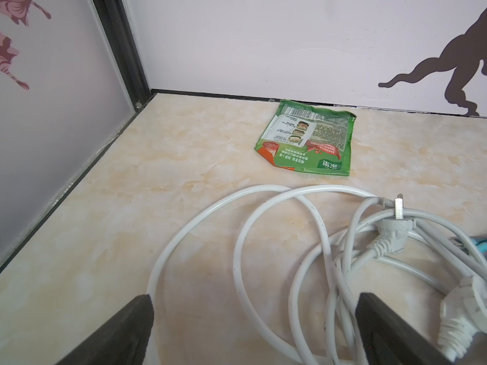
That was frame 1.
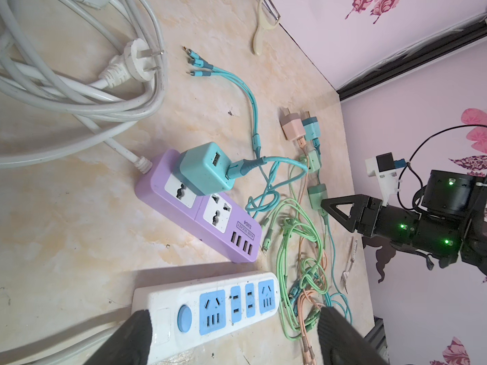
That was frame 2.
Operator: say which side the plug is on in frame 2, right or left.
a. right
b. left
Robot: b
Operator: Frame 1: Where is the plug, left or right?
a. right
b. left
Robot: a
